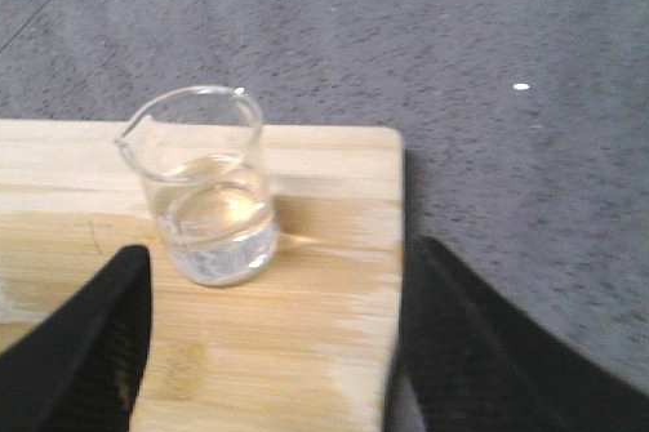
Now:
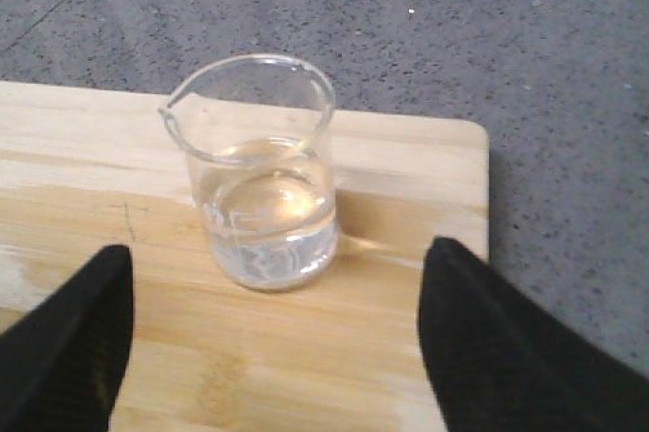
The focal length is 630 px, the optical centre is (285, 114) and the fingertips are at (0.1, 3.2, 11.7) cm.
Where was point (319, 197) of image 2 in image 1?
[258, 203]
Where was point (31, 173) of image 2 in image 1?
[1, 202]
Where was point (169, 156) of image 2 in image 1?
[125, 177]
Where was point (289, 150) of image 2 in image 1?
[230, 165]
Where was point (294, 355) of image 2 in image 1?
[245, 337]
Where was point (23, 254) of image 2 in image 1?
[2, 274]
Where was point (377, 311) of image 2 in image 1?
[312, 294]
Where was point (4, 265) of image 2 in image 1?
out of view
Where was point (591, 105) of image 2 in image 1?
[491, 105]
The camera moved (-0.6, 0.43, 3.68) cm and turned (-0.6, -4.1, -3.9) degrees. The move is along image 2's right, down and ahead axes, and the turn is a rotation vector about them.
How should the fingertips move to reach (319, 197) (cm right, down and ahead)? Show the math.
Same point in image 1: (258, 203)
Lens distortion: small
With the camera's turn undone = (258, 203) rotated by (0.6, 4.1, 3.9) degrees = (297, 196)
Shift in x = 297 − 319 = -22 px
Pixels from centre = 297 − 285 = 12 px
Depth = (focal length × move right − pixels from centre × move ahead) / shift = (630 × (-0.6) − 12 × 3.68) / (-22) = (-378 − 44.16) / (-22) = -422.16 / (-22) = 19.2 cm
Right of the camera = (x − centre x) × depth / focal length = (319 − 285) × 19.2 / 630 = 1.0 cm
Down from the camera = (y − centre y) × depth / focal length = (197 − 114) × 19.2 / 630 = 2.5 cm
Offset = (right, down, depth) − fingertips = (1.0, 2.5, 19.2) − (0.1, 3.2, 11.7) = (0.9, -0.7, 7.5) cm
Is that point where the fingertips would close? no
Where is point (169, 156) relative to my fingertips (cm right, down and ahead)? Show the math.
Same point in image 1: (125, 177)
Lens distortion: small
With the camera's turn undone = (125, 177) rotated by (0.6, 4.1, 3.9) degrees = (169, 160)
Shift in y = 160 − 156 = 4 px, too small to triangulate
Estimated depth ≈ 25.6 cm
Right of the camera = (x − centre x) × depth / focal length = (169 − 285) × 25.6 / 630 = -4.7 cm
Down from the camera = (y − centre y) × depth / focal length = (156 − 114) × 25.6 / 630 = 1.7 cm
Offset = (right, down, depth) − fingertips = (-4.7, 1.7, 25.6) − (0.1, 3.2, 11.7) = (-4.8, -1.5, 13.9) cm
Is that point where the fingertips would close? no
